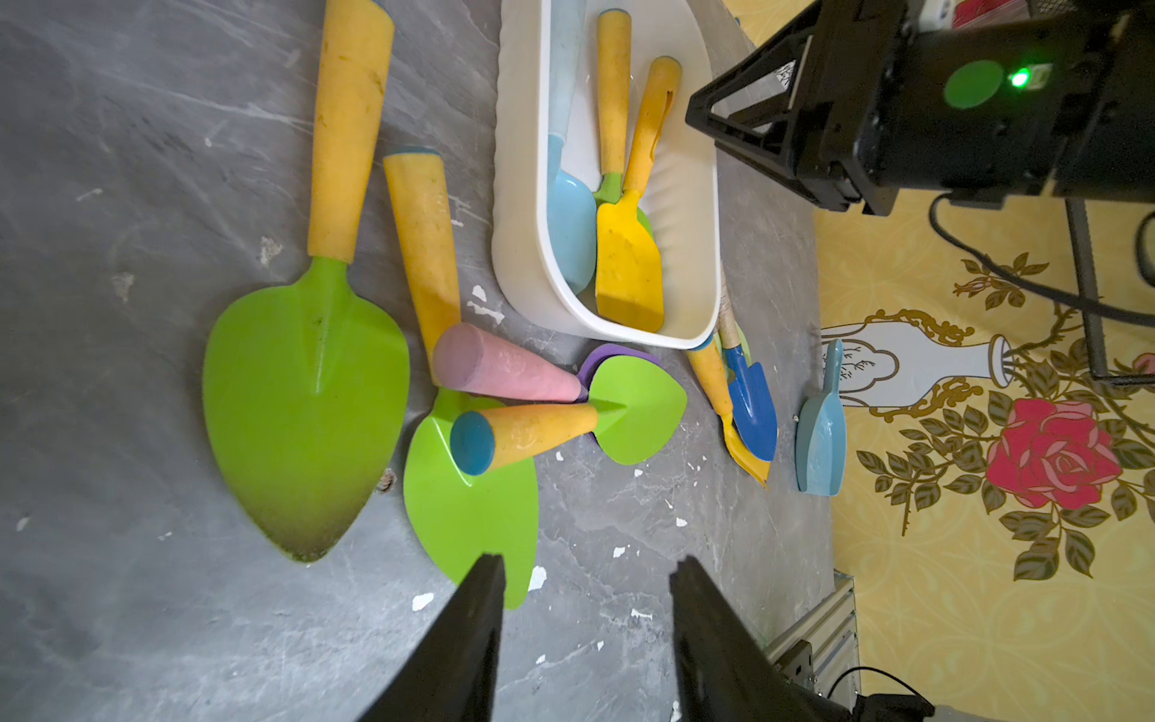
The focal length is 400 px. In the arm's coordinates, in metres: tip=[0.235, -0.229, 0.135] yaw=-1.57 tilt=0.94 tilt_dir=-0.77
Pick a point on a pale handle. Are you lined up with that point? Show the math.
Pale handle: pixel (358, 26)
Where the gripper would land if it went straight down: (387, 498)
Offset right in the image ≈ -0.037 m
Offset up in the image ≈ 0.181 m
Image right, in the arm's axes = (cos(yaw), sin(yaw)) = (cos(-1.57), sin(-1.57)) = (0.001, -1.000)
Image up, in the arm's axes = (-sin(yaw), cos(yaw)) = (1.000, 0.001)
Move = offset right · image right + offset up · image up = -0.037 · (0.001, -1.000) + 0.181 · (1.000, 0.001) = (0.181, 0.037) m
New position = tip + move = (0.235, -0.229) + (0.181, 0.037) = (0.416, -0.192) m
Distance to move = √(0.181² + 0.037²) = 0.185 m
Lined up (within 0.02 m)? 0.185 ≥ 0.02, so no
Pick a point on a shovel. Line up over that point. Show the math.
Shovel: pixel (307, 354)
Where the gripper would land if it went straight down: (387, 498)
Offset right in the image ≈ -0.038 m
Offset up in the image ≈ 0.060 m
Image right, in the arm's axes = (cos(yaw), sin(yaw)) = (cos(-1.57), sin(-1.57)) = (0.001, -1.000)
Image up, in the arm's axes = (-sin(yaw), cos(yaw)) = (1.000, 0.001)
Move = offset right · image right + offset up · image up = -0.038 · (0.001, -1.000) + 0.060 · (1.000, 0.001) = (0.060, 0.038) m
New position = tip + move = (0.235, -0.229) + (0.060, 0.038) = (0.295, -0.191) m
Distance to move = √(0.060² + 0.038²) = 0.071 m
Lined up to begin with (within 0.02 m)? 0.071 ≥ 0.02, so no
